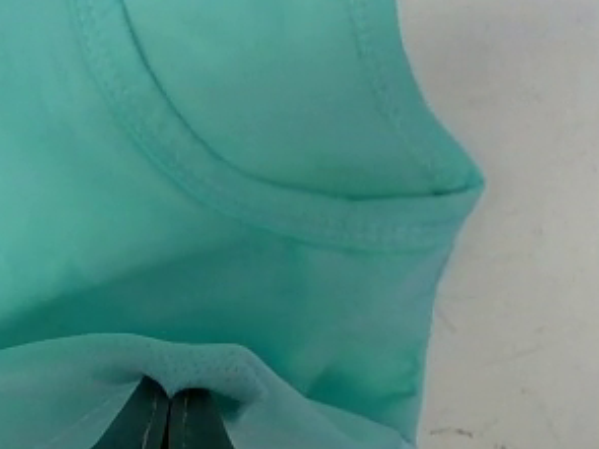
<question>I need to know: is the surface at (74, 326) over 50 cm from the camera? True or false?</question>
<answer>false</answer>
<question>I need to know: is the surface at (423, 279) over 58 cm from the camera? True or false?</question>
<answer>false</answer>
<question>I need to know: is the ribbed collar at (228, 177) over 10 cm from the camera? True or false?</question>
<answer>true</answer>
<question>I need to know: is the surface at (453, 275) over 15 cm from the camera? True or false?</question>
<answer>true</answer>
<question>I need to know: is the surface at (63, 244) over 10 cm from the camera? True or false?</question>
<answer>true</answer>
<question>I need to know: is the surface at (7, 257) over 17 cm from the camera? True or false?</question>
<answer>true</answer>
